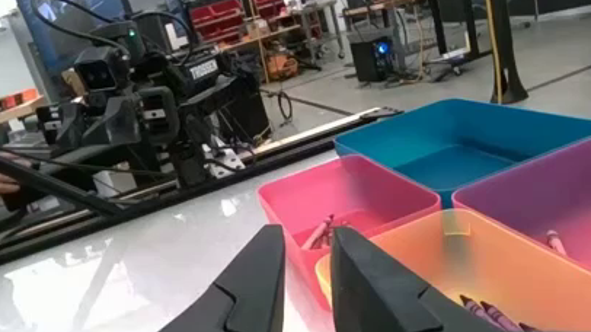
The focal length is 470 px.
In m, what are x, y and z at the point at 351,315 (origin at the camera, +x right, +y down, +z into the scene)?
(0.010, 0.026, 0.084)

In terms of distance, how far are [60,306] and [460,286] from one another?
0.432m

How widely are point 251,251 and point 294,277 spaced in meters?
0.376

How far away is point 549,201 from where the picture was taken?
441mm

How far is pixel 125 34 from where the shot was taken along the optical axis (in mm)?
647

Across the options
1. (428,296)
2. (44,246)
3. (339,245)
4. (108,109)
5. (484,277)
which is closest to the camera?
(428,296)

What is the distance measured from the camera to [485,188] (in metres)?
0.410

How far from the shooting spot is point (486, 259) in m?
0.365

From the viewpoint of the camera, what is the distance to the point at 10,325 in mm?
510

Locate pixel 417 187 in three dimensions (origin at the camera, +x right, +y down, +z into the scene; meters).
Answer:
(0.105, 0.018, 0.421)

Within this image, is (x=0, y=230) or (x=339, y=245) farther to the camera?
(x=0, y=230)

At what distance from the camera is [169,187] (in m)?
0.808

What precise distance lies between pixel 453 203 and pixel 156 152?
0.516 metres

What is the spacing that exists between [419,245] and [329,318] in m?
0.093

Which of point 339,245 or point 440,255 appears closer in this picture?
point 339,245

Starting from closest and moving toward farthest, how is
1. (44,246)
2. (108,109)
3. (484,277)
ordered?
(484,277) → (108,109) → (44,246)

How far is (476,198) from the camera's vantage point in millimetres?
408

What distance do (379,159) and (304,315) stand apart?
1.120 feet

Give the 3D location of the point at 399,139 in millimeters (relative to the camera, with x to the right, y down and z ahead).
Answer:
(149, -39, 698)

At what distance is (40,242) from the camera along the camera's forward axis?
721 mm

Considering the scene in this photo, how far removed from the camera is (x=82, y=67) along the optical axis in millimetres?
581

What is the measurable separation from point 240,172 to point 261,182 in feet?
0.167

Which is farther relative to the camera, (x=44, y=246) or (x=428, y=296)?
(x=44, y=246)
